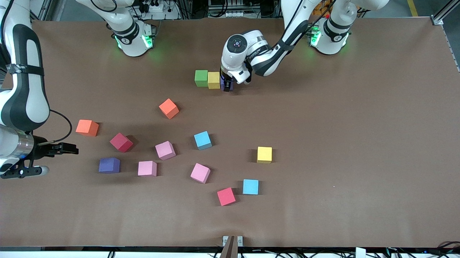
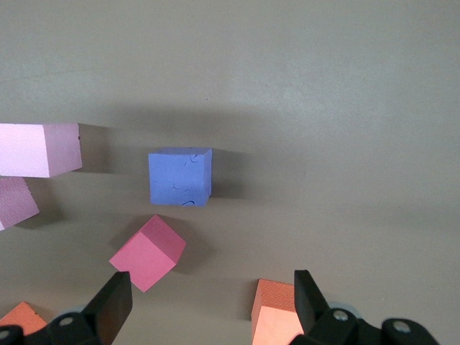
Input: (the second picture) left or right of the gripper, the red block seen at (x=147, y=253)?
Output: left
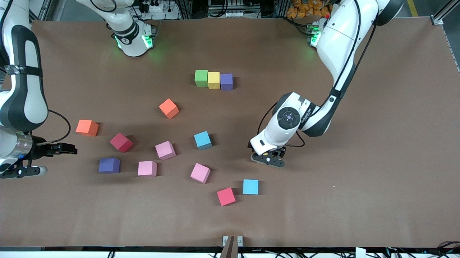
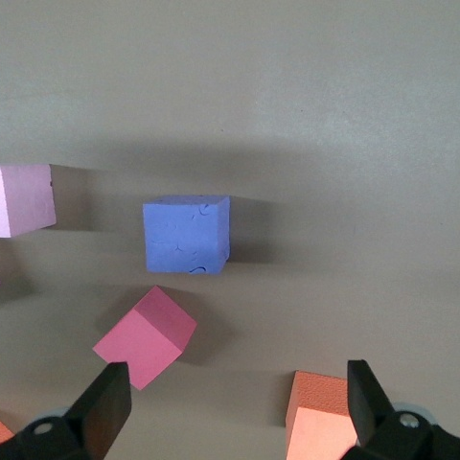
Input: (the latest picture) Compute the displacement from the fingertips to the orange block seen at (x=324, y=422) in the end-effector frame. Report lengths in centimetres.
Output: right: 6.8 centimetres, down: 13.3 centimetres, forward: 15.7 centimetres
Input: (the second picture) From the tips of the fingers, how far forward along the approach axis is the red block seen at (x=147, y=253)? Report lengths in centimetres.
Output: 16.2 centimetres
